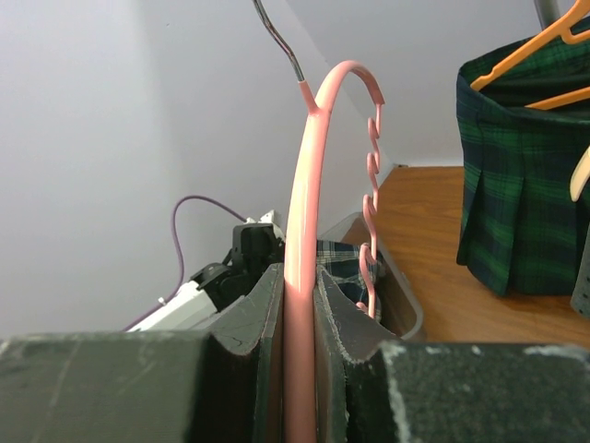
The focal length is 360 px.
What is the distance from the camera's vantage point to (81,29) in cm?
71.0

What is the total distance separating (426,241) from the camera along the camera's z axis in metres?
0.862

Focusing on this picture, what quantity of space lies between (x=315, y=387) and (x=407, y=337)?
557 mm

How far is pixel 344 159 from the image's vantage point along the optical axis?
109.5 cm

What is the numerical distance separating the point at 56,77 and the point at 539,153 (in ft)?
2.729

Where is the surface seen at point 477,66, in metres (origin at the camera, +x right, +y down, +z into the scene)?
(0.200, -0.183, 0.410)

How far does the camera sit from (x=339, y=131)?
3.517ft

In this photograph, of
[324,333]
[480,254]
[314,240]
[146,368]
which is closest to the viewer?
[146,368]

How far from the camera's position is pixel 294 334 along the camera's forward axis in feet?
0.363

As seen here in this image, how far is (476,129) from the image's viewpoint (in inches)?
17.83

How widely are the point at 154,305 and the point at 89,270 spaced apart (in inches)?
6.36

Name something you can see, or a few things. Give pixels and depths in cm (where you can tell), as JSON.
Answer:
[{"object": "bin", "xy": [406, 309], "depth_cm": 67.0}, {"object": "hanger", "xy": [304, 231]}]

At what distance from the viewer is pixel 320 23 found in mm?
907

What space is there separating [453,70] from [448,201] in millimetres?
304

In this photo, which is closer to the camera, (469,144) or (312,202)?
(312,202)

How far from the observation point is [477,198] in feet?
1.762

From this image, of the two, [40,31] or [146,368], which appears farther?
[40,31]

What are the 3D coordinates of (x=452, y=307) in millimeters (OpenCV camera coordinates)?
(292, 156, 703)
